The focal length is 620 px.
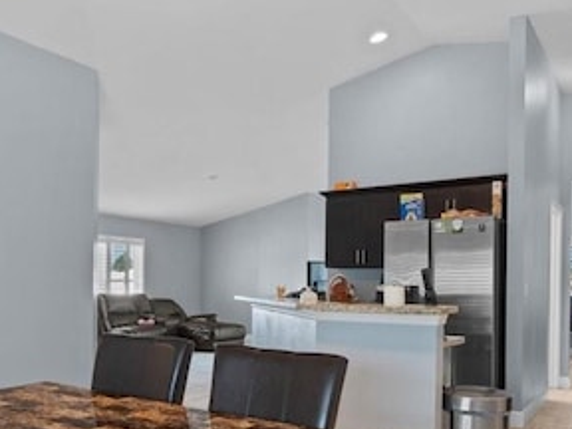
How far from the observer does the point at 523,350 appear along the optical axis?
5.18 metres

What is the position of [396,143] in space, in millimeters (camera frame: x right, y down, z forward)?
(1011, -644, 6297)

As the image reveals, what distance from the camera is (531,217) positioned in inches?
215

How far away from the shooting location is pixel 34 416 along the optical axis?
1.63m

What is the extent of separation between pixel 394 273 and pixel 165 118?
294 centimetres

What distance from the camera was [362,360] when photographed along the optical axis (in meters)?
3.11

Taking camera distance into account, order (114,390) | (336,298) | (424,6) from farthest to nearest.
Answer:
(424,6)
(336,298)
(114,390)

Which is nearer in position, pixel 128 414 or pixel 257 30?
pixel 128 414

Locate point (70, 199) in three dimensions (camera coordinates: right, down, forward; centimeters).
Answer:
(-175, -12, 483)

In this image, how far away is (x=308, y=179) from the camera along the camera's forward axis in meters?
10.4

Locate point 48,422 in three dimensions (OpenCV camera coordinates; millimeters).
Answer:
(-655, 571, 1569)

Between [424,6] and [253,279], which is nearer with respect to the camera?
[424,6]

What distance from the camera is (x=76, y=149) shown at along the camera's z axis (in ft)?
16.3

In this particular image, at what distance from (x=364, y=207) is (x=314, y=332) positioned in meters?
2.94

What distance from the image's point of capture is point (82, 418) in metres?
1.63

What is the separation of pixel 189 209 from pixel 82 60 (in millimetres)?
6015

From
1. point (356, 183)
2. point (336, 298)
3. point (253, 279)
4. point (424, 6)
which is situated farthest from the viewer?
point (253, 279)

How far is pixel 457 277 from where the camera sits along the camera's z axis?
523cm

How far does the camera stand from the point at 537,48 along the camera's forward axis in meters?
5.69

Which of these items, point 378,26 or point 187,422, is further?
point 378,26

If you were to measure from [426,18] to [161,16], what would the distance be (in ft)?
7.00

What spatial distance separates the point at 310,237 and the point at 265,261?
1.01m

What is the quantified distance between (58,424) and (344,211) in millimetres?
4839
